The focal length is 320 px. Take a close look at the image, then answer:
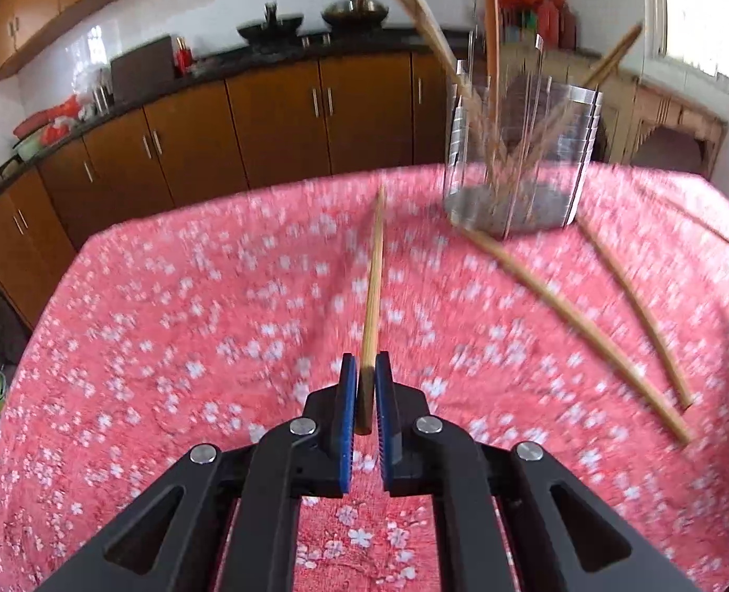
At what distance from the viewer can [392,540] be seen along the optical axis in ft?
0.352

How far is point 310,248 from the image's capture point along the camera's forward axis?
25.1cm

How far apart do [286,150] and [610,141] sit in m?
1.166

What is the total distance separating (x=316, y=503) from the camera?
0.121 metres

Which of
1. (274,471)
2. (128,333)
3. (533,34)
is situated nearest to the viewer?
(274,471)

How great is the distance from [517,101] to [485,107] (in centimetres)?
2.6

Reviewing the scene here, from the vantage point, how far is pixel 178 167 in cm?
112.4

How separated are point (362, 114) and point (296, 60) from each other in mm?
351

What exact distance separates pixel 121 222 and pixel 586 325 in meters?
1.718

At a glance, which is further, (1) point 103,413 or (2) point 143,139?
(2) point 143,139

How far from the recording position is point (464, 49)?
0.990m

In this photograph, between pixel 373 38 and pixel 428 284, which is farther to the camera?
pixel 373 38

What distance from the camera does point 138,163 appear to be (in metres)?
1.052

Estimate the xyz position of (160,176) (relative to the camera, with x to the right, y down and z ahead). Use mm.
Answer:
(-882, -504, 1126)

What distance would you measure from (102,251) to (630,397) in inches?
19.01

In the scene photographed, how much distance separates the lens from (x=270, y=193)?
325 millimetres

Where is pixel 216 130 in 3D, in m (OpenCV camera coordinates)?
(-0.591, -0.650, 1.065)

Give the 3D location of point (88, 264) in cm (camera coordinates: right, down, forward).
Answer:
(-30.4, -3.0, 26.0)

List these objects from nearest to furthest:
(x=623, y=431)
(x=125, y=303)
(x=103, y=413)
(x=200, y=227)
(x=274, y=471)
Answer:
1. (x=274, y=471)
2. (x=623, y=431)
3. (x=103, y=413)
4. (x=125, y=303)
5. (x=200, y=227)

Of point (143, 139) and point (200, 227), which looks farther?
point (143, 139)

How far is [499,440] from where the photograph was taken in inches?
5.31

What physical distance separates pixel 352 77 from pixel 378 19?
392mm

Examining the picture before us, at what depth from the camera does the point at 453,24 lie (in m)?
1.293
